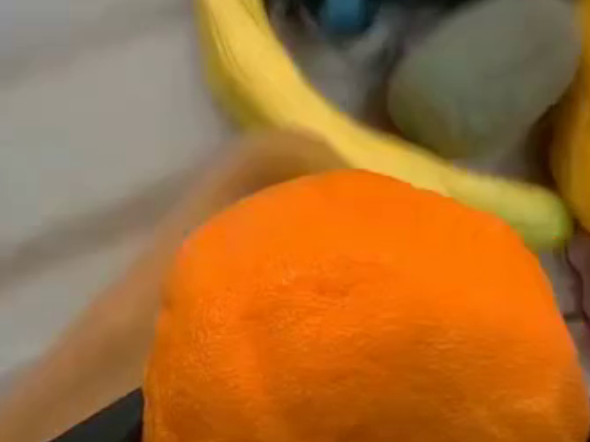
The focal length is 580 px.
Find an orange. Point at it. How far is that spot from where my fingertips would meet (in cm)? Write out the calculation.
Where the fingertips would meet: at (355, 395), depth ≈ 11.0 cm
Orange: at (370, 387), depth ≈ 7.2 cm
Forward = object depth − fingertip depth = 7.2 − 11.0 = -3.8 cm
Right of the fingertips ≈ -0.2 cm
Down from the fingertips ≈ -0.7 cm
Straight-line distance = √(forward² + right² + down²) = √((-3.8)² + (-0.2)² + (-0.7)²) = 3.9 cm
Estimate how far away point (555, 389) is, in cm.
7.4
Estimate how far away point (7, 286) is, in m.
0.22
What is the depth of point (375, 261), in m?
0.07
